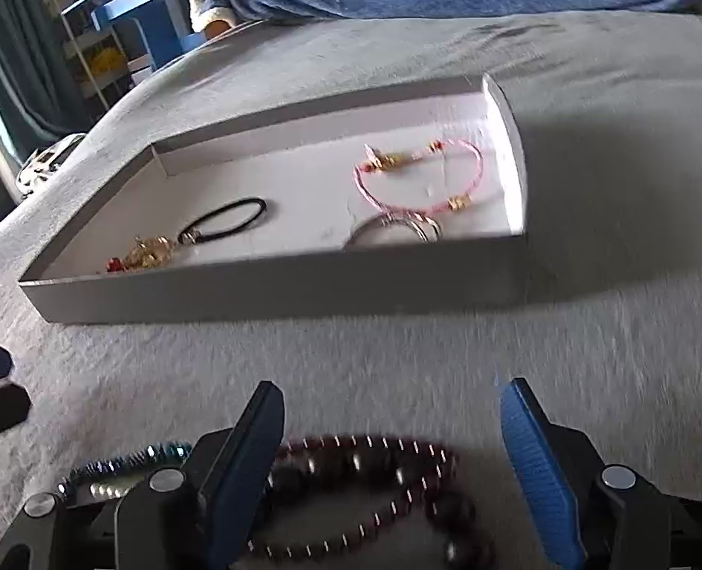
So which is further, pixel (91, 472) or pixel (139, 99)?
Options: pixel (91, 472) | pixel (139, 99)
pixel (139, 99)
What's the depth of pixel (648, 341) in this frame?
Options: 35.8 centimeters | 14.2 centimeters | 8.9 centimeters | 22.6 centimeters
14.2 centimeters
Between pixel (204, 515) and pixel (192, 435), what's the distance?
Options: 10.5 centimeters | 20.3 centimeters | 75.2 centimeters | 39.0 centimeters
10.5 centimeters
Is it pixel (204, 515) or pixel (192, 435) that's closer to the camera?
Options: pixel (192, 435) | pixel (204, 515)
pixel (204, 515)
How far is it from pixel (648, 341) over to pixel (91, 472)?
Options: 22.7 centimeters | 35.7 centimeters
22.7 centimeters
